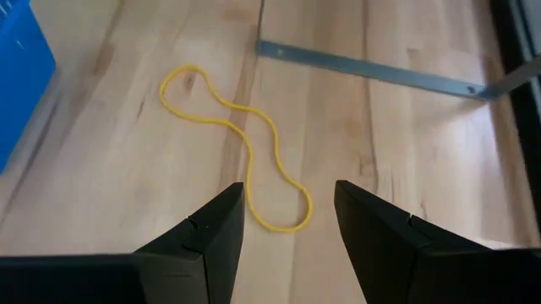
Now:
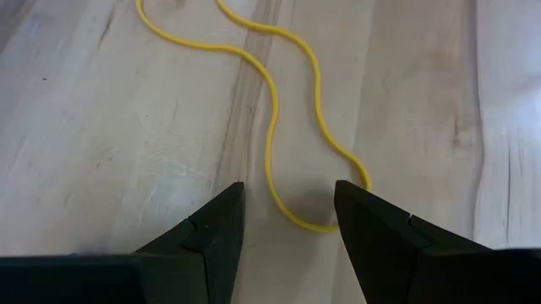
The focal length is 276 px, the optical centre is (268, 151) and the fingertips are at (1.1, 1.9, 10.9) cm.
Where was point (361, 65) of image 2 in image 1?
[302, 128]
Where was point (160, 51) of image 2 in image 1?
[175, 124]
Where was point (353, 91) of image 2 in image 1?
[298, 145]
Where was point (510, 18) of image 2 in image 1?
[389, 95]
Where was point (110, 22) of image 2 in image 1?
[142, 105]
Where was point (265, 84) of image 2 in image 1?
[244, 143]
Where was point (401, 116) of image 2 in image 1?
[328, 159]
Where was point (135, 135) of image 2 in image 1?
[163, 178]
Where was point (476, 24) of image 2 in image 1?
[369, 99]
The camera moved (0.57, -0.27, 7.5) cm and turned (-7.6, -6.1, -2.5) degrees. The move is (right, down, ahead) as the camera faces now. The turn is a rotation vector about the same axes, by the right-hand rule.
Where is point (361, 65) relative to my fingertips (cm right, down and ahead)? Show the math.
Same point in image 1: (302, 128)
Lens distortion: small
Without the rotation = (302, 128) rotated by (7.6, 6.1, 2.5) degrees = (335, 92)
Disparity in y = 92 - 65 = 27 px
Pixels from centre = 92 - 151 = -59 px
Depth = (focal length * move down - pixels from centre * move ahead) / disparity = (276 * (-0.27) - (-59) * 7.5) / 27 = (-74.52 - (-442.5)) / 27 = 367.98 / 27 = 13.6 cm
Right of the camera = (x - centre x) * depth / focal length = (361 - 268) * 13.6 / 276 = 4.6 cm
Down from the camera = (y - centre y) * depth / focal length = (65 - 151) * 13.6 / 276 = -4.2 cm
Offset = (right, down, depth) - fingertips = (4.6, -4.2, 13.6) - (1.1, 1.9, 10.9) = (3.5, -6.1, 2.7) cm
Would closing now pinch that exact spot? no
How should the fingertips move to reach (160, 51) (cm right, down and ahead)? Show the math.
Same point in image 1: (175, 124)
Lens distortion: small
Without the rotation = (175, 124) rotated by (7.6, 6.1, 2.5) degrees = (207, 84)
Disparity in x = 207 - 160 = 47 px
Pixels from centre = 207 - 268 = -61 px
Depth = (focal length * move right - pixels from centre * move ahead) / disparity = (276 * 0.57 - (-61) * 7.5) / 47 = (157.32 - (-457.5)) / 47 = 614.82 / 47 = 13.1 cm
Right of the camera = (x - centre x) * depth / focal length = (160 - 268) * 13.1 / 276 = -5.1 cm
Down from the camera = (y - centre y) * depth / focal length = (51 - 151) * 13.1 / 276 = -4.7 cm
Offset = (right, down, depth) - fingertips = (-5.1, -4.7, 13.1) - (1.1, 1.9, 10.9) = (-6.2, -6.6, 2.2) cm
Would closing now pinch that exact spot? no
